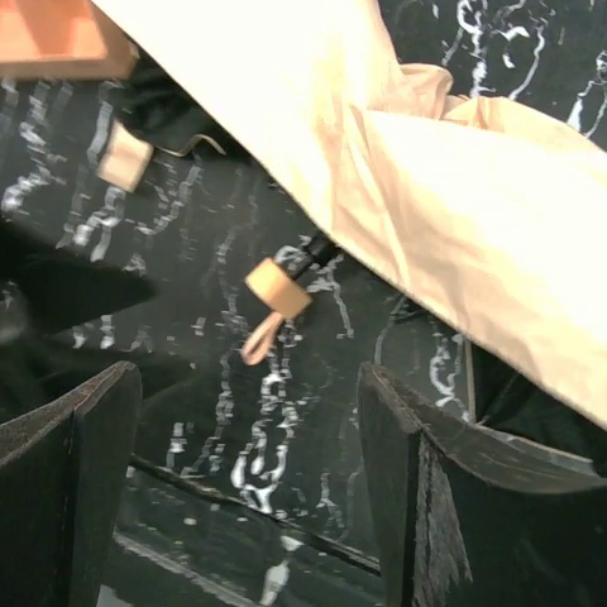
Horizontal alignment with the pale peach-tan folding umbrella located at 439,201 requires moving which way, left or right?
right
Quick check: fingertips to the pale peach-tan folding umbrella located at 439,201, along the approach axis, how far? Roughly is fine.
roughly 0.07 meters
